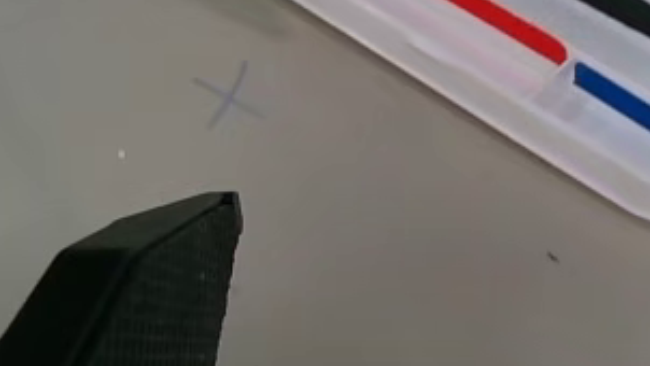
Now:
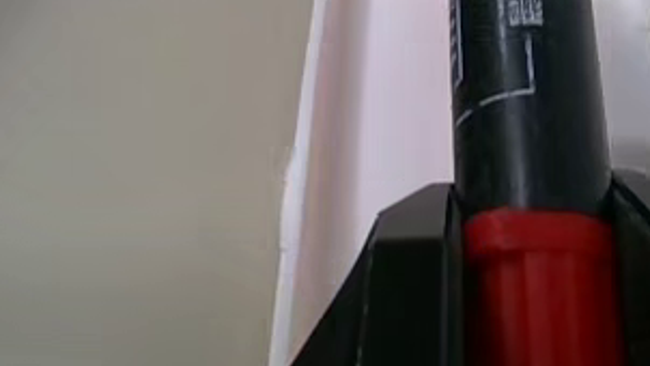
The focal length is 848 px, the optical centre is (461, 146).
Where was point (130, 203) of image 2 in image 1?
out of view
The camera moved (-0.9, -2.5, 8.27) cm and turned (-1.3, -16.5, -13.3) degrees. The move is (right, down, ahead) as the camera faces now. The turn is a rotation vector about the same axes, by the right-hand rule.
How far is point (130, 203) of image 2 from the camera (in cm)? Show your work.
Same point in image 1: out of view, so can't triangulate
Depth by eye ~ 18.7 cm
